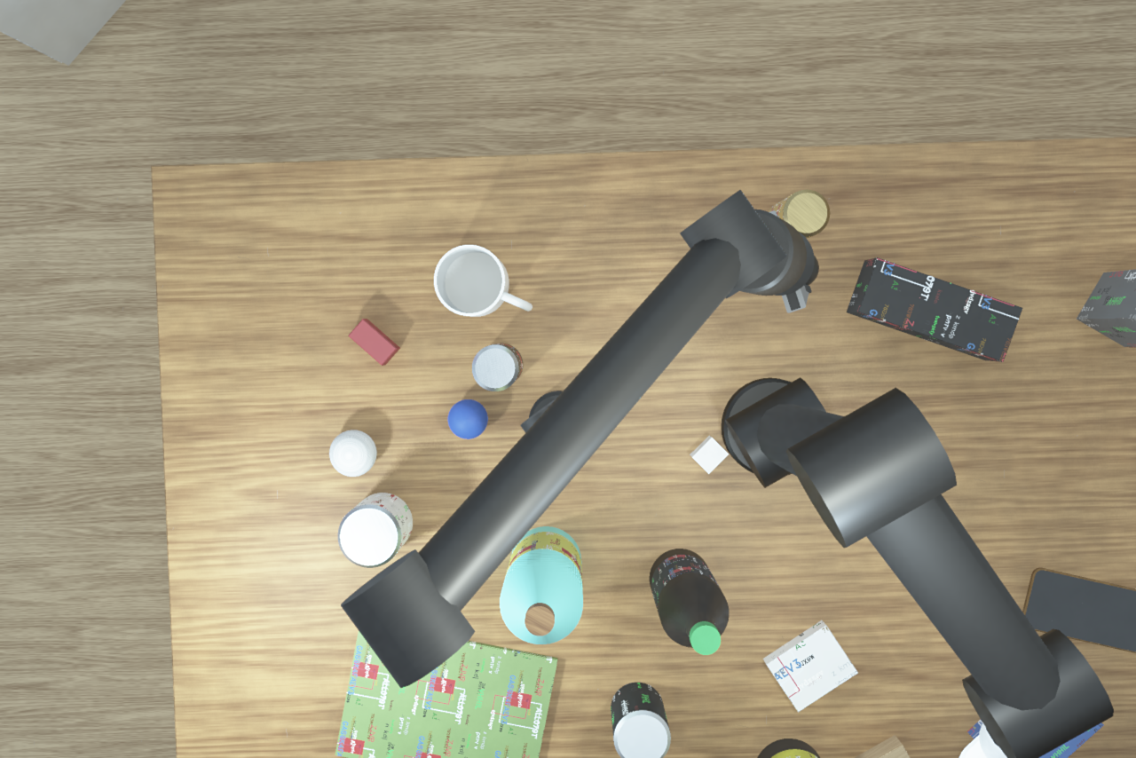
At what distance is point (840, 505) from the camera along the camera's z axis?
3.092 feet

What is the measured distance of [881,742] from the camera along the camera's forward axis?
1.542 m

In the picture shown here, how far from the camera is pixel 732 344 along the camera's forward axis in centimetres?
152.2

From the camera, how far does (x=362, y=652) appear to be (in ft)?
5.020

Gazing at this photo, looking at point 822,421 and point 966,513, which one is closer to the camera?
point 822,421

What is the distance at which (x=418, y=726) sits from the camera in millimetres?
1534

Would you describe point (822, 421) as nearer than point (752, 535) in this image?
Yes

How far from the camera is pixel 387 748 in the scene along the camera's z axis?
5.037 ft

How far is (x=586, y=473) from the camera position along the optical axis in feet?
5.019

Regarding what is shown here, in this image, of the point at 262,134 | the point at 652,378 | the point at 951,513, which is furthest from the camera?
the point at 262,134

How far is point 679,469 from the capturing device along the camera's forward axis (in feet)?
5.017

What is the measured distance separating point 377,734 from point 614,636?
1.046ft

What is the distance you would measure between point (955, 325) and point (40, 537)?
5.612 ft

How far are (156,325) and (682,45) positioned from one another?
3.601 feet

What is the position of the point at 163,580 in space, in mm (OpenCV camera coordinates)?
(-756, 377, 2304)

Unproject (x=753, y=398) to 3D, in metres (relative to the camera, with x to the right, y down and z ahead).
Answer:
(0.225, 0.023, 1.490)

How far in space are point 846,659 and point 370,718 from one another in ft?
1.943
